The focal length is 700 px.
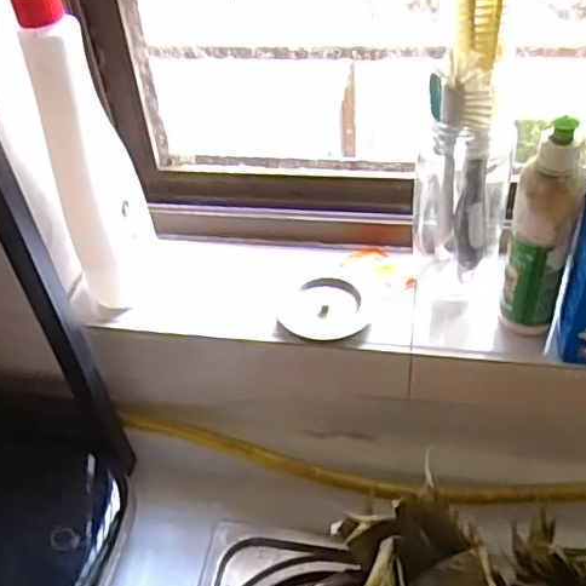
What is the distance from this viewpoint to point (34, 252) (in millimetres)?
494

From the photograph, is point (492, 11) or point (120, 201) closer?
point (492, 11)

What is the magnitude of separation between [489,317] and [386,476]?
0.173 metres

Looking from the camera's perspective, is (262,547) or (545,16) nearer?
(545,16)

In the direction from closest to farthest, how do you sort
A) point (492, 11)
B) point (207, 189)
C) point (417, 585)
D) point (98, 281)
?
point (492, 11)
point (417, 585)
point (98, 281)
point (207, 189)

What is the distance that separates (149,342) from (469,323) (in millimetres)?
291

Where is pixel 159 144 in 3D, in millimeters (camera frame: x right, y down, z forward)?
(-133, -147, 689)

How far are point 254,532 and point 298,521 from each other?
0.041 m

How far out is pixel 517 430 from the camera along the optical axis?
2.024 feet

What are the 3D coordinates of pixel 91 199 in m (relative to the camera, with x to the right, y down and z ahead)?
(-0.155, -0.072, 0.535)

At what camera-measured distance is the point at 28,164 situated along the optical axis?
56.1cm

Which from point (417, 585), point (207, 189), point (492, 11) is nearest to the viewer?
point (492, 11)

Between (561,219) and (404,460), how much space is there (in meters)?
0.265

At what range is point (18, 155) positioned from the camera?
0.551m

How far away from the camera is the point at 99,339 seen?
25.37 inches

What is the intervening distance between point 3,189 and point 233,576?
1.247 ft

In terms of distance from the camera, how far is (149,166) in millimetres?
702

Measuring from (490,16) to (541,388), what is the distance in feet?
0.997

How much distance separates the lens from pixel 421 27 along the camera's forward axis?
56.0 centimetres

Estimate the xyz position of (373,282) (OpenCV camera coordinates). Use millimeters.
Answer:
(70, -9, 607)

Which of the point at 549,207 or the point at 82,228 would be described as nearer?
the point at 549,207

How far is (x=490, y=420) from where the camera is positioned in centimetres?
61.4

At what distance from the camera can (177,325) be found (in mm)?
608
